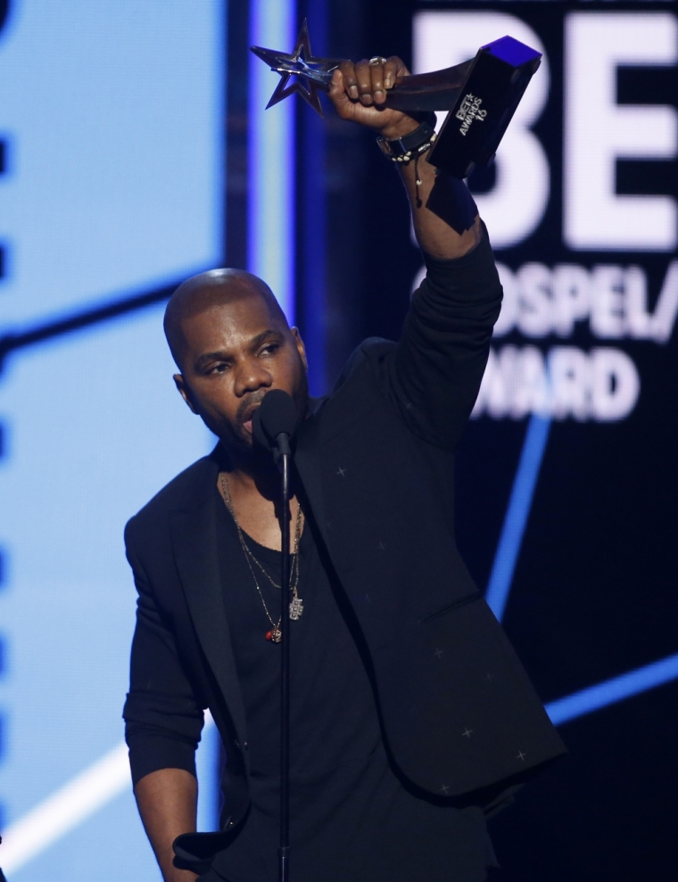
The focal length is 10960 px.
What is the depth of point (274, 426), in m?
14.297
